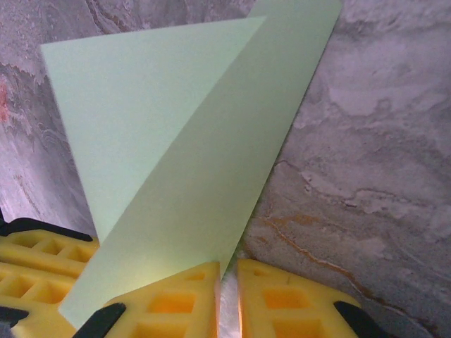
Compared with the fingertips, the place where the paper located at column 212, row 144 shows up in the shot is higher.
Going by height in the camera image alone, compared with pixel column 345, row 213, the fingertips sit lower.
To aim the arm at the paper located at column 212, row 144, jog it 5 millimeters left and 45 millimeters up.
